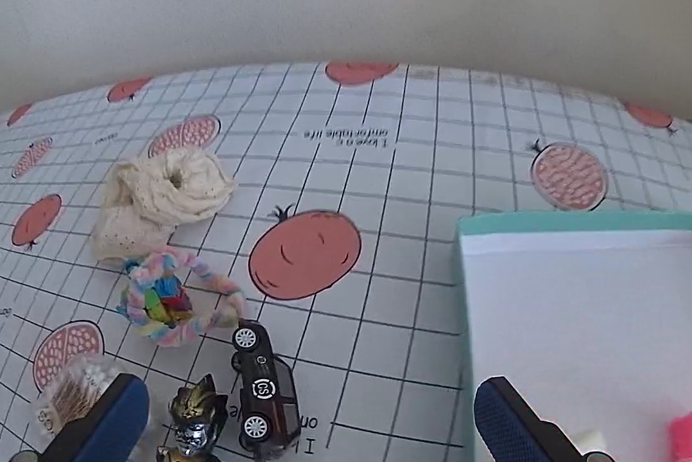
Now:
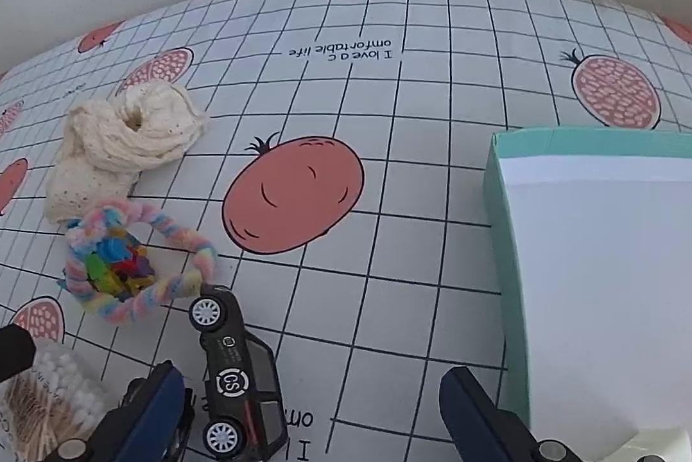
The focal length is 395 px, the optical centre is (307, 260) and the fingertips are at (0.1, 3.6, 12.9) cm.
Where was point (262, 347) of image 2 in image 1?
[284, 365]
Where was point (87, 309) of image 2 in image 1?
[136, 333]
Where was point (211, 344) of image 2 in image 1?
[248, 361]
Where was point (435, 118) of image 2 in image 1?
[418, 200]
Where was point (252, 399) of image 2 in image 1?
[278, 402]
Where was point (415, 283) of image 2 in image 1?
[396, 325]
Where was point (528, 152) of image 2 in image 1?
[487, 231]
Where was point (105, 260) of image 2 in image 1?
[160, 295]
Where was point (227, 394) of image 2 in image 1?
[260, 397]
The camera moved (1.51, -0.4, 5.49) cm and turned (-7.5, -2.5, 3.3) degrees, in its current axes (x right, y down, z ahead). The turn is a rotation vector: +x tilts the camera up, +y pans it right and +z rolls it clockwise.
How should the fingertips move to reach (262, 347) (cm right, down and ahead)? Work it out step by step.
Same point in image 1: (284, 365)
Lens distortion: small
Without the rotation = (284, 365) rotated by (7.5, 2.5, -3.3) degrees = (306, 312)
Shift in x = 306 - 262 = 44 px
Pixels from centre = 306 - 307 = -1 px
Depth = (focal length × move right - pixels from centre × move ahead) / shift = (395 × 1.51 - (-1) × 5.49) / 44 = (596.45 - (-5.49)) / 44 = 601.94 / 44 = 13.7 cm
Right of the camera = (x - centre x) × depth / focal length = (262 - 307) × 13.7 / 395 = -1.6 cm
Down from the camera = (y - centre y) × depth / focal length = (347 - 260) × 13.7 / 395 = 3.0 cm
From the fingertips = (right, down, depth) - fingertips = (-1.6, 3.0, 13.7) - (0.1, 3.6, 12.9) = (-1.7, -0.6, 0.8) cm
Between the fingers? maybe
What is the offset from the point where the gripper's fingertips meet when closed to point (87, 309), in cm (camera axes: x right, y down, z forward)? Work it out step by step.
Same point in image 1: (136, 333)
Lens distortion: too large to triangulate
Depth by eye ≈ 14.9 cm
Right of the camera ≈ -9.4 cm
Down from the camera ≈ 2.1 cm
From the fingertips = (right, down, depth) - fingertips = (-9.4, 2.1, 14.9) - (0.1, 3.6, 12.9) = (-9.5, -1.5, 2.0) cm
Between the fingers? no
